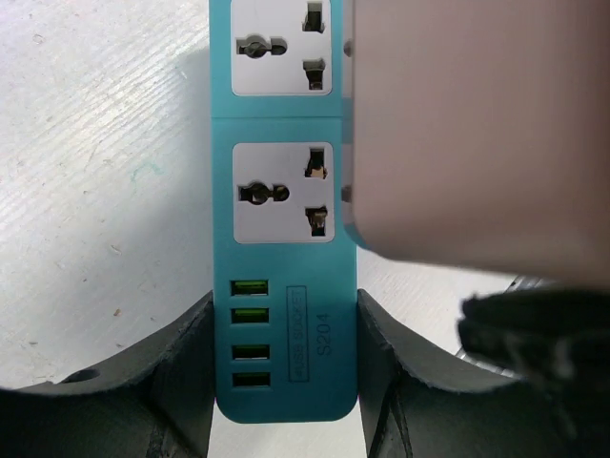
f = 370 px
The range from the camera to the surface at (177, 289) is 7.0 inches.
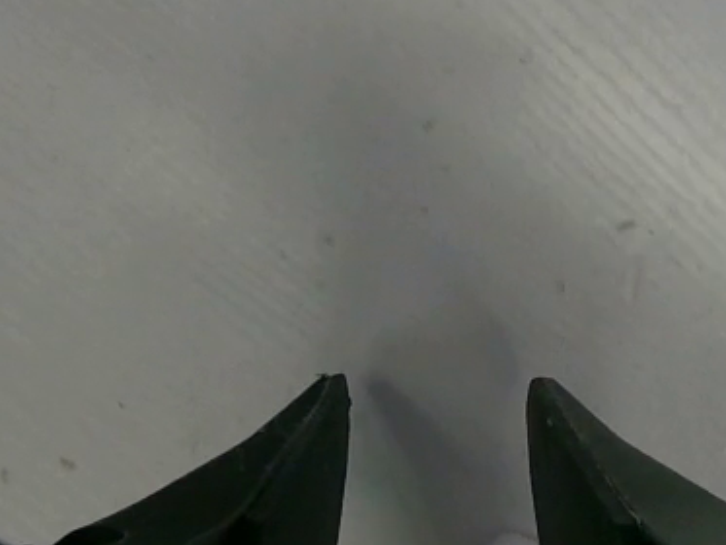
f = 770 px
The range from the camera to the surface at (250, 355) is 6.6 inches.
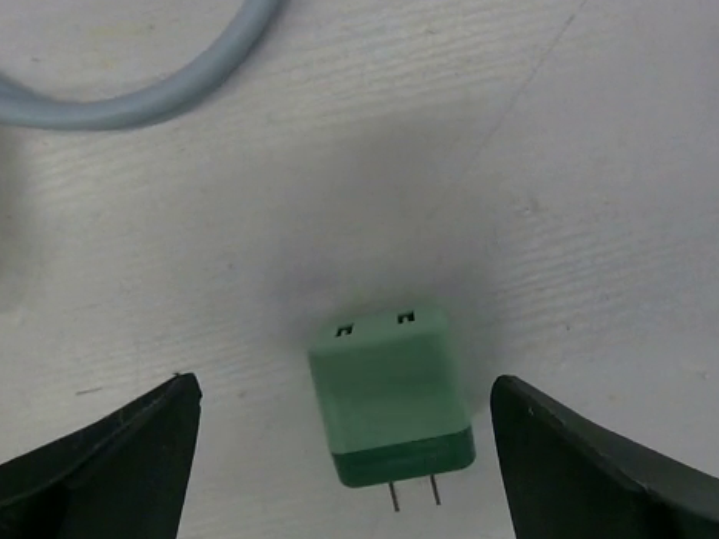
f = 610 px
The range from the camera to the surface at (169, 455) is 4.8 inches.
